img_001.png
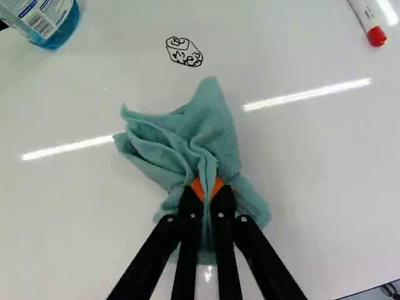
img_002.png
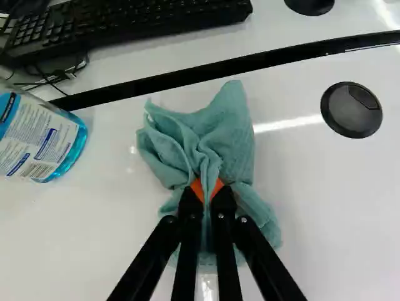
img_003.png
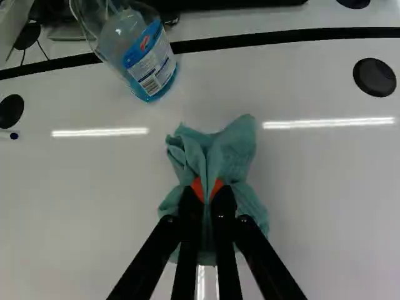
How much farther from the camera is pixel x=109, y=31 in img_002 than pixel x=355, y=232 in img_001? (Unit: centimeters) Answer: 4.3 cm
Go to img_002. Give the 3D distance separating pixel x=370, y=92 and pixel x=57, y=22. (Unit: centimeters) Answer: about 53.2 cm
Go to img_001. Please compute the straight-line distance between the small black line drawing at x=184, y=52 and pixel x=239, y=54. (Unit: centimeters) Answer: about 9.2 cm
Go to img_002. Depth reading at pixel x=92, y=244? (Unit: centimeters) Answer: about 21.0 cm
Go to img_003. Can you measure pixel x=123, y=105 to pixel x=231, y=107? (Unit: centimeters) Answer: about 23.1 cm
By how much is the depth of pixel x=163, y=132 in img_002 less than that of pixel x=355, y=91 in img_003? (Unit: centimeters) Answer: 10.5 cm
